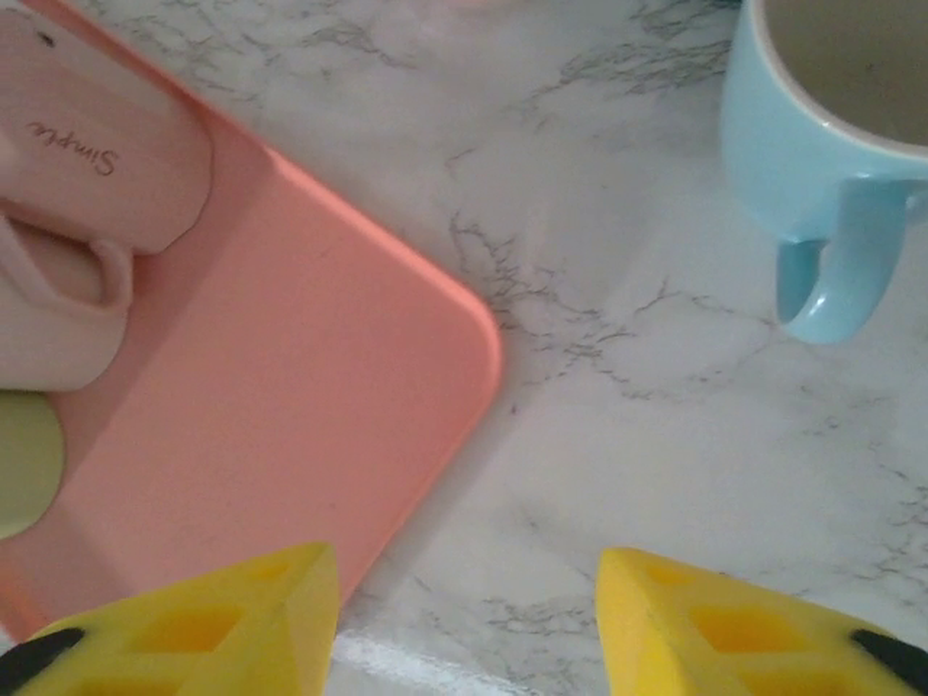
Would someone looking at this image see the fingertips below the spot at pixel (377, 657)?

No.

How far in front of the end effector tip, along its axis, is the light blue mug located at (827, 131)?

About 0.060 metres, forward only.

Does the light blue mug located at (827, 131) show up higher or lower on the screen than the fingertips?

The light blue mug located at (827, 131) is higher in the picture.

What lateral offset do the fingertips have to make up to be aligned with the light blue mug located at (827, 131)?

About 0.076 metres to the right, I think.

